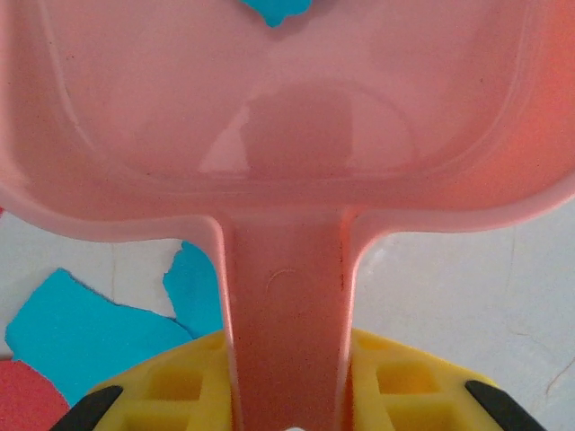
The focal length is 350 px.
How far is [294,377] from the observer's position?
0.069 m

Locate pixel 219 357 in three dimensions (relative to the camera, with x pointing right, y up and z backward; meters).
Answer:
(-0.015, -0.030, -0.075)

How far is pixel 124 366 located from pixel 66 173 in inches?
3.91

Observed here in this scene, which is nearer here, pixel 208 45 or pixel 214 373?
pixel 214 373

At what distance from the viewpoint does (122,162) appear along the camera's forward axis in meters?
0.095

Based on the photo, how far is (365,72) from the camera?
9.6 centimetres

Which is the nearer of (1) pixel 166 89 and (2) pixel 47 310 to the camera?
(1) pixel 166 89

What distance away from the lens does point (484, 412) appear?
0.059m

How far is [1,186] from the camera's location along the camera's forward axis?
2.44 inches

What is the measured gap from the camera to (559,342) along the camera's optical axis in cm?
14.8

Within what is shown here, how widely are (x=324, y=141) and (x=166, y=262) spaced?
0.240 feet

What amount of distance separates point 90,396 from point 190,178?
0.056 m

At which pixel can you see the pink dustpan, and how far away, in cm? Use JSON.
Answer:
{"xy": [287, 117], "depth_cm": 9.7}

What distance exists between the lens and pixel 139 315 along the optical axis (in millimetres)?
136

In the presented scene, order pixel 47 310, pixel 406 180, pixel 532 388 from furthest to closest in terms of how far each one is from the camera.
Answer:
1. pixel 532 388
2. pixel 47 310
3. pixel 406 180

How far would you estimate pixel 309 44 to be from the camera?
95 millimetres

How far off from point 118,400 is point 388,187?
2.92 inches

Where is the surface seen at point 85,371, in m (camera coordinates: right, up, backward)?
(-0.084, -0.065, -0.146)
